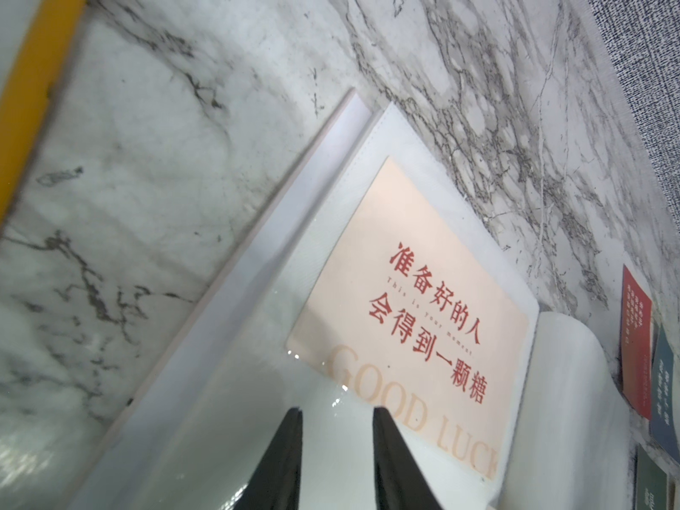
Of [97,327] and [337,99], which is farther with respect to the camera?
[337,99]

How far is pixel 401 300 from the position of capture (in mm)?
130

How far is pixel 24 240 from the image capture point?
0.071 m

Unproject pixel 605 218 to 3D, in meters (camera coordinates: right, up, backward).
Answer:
(0.284, 0.036, -0.313)

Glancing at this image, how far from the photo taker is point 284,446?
7.1 cm

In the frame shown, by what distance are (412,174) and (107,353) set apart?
133mm

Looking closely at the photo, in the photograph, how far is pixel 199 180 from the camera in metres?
0.096

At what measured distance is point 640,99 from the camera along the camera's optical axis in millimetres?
435

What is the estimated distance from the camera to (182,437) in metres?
0.081

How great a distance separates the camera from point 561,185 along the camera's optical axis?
26.0cm

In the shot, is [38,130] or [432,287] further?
[432,287]

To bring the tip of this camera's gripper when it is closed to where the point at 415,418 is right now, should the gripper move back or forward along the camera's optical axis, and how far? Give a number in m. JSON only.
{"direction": "forward", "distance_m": 0.033}

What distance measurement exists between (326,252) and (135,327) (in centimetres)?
6.6

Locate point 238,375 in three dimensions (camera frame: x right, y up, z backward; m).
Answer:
(-0.032, -0.036, -0.090)

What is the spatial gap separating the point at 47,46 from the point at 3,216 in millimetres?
43

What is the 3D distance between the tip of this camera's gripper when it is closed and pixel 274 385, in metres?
0.023

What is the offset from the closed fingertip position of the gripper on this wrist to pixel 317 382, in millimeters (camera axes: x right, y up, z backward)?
(-6, 8, -8)

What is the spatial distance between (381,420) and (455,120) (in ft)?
0.551

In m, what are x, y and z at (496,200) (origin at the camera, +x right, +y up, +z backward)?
(0.106, 0.034, -0.197)

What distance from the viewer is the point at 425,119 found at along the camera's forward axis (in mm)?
165

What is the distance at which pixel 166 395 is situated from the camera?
80 mm

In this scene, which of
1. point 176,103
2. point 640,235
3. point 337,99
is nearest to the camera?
point 176,103

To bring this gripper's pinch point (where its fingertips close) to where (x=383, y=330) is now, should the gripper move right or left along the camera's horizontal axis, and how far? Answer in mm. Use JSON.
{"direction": "right", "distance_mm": 21}

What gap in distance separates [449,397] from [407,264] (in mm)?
65

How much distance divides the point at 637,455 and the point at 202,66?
470mm

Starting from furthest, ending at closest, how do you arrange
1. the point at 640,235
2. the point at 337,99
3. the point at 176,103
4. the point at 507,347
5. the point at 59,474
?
1. the point at 640,235
2. the point at 507,347
3. the point at 337,99
4. the point at 176,103
5. the point at 59,474

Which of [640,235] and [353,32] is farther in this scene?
[640,235]
